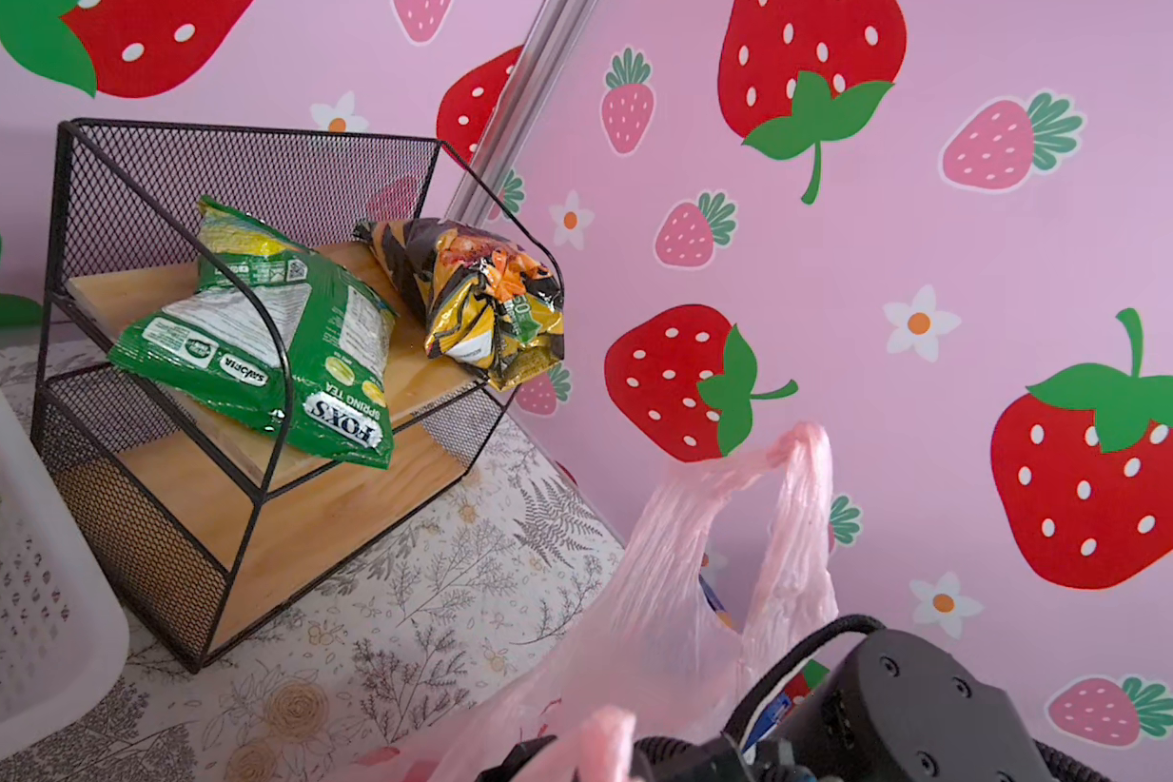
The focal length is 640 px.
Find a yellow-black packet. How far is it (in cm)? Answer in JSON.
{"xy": [472, 283], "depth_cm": 40.0}
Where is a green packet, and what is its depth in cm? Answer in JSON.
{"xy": [199, 346], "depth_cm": 31.2}
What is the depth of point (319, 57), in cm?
54.7
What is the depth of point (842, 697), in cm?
18.2
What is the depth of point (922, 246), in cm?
57.1
